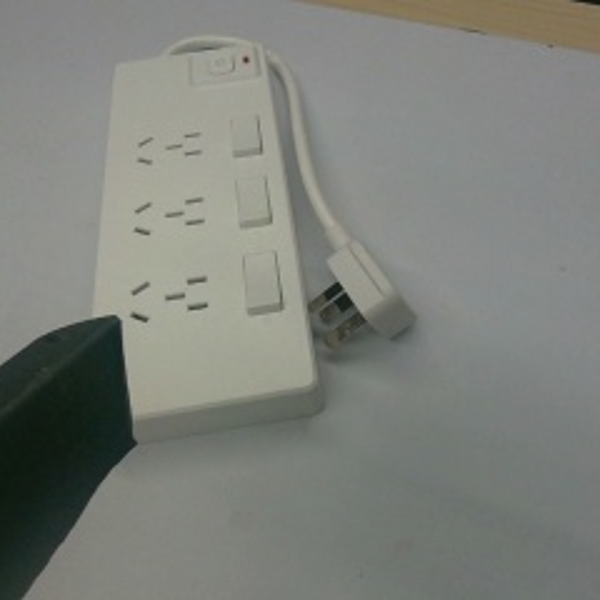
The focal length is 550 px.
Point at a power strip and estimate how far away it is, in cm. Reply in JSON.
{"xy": [198, 256], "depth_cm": 22.9}
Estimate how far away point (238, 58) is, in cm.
29.7
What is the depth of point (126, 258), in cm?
23.0
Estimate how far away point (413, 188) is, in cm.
27.5
